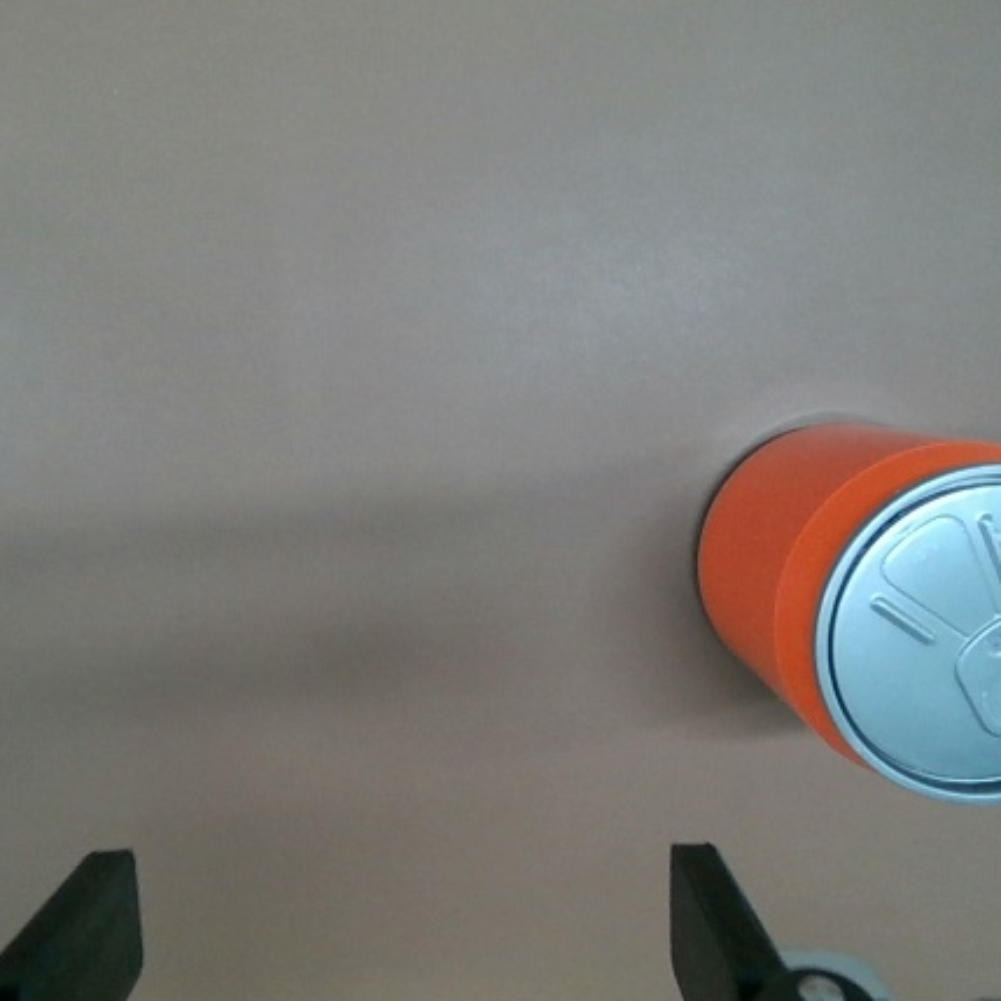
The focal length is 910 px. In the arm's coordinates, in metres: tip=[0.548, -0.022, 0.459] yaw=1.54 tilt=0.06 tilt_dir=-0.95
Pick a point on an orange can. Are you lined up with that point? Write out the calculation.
Orange can: at (943, 598)
Going straight down, the gripper lands at: (474, 515)
Error right in the image ≈ 0.226 m
Error up in the image ≈ -0.014 m
Image right, in the arm's axes = (cos(yaw), sin(yaw)) = (cos(1.54), sin(1.54)) = (0.031, 1.000)
Image up, in the arm's axes = (-sin(yaw), cos(yaw)) = (-1.000, 0.031)
Move = error right × image right + error up × image up = 0.226 × (0.031, 1.000) + (-0.014) × (-1.000, 0.031) = (0.021, 0.226) m
Goal = tip + move = (0.548, -0.022) + (0.021, 0.226) = (0.569, 0.204) m
Length of the move = √(0.021² + 0.226²) = 0.227 m
Lined up (within 0.02 m)? 0.227 ≥ 0.02, so no
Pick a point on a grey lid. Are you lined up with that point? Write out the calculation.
Grey lid: at (997, 610)
Going straight down, the gripper lands at: (474, 515)
Error right in the image ≈ 0.252 m
Error up in the image ≈ -0.019 m
Image right, in the arm's axes = (cos(yaw), sin(yaw)) = (cos(1.54), sin(1.54)) = (0.031, 1.000)
Image up, in the arm's axes = (-sin(yaw), cos(yaw)) = (-1.000, 0.031)
Move = error right × image right + error up × image up = 0.252 × (0.031, 1.000) + (-0.019) × (-1.000, 0.031) = (0.027, 0.251) m
Goal = tip + move = (0.548, -0.022) + (0.027, 0.251) = (0.575, 0.229) m
Length of the move = √(0.027² + 0.251²) = 0.252 m
Lined up (within 0.02 m)? 0.252 ≥ 0.02, so no
